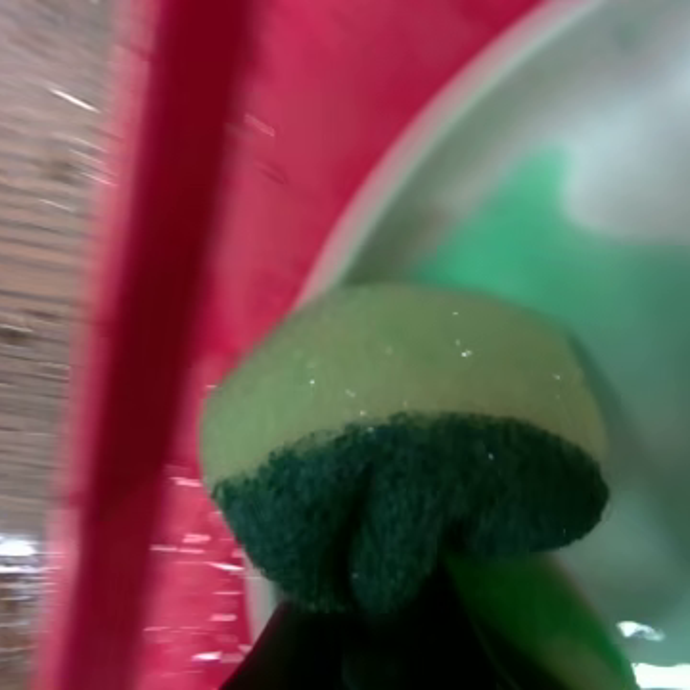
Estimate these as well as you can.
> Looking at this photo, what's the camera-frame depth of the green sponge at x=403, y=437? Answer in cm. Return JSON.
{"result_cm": 8.6}
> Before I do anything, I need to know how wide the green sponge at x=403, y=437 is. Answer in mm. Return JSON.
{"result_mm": 42}
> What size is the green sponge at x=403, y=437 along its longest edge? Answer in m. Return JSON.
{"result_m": 0.060}
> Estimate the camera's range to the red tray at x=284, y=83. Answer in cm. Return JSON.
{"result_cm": 9.9}
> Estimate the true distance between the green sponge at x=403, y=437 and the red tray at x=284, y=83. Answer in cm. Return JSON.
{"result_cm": 5.9}
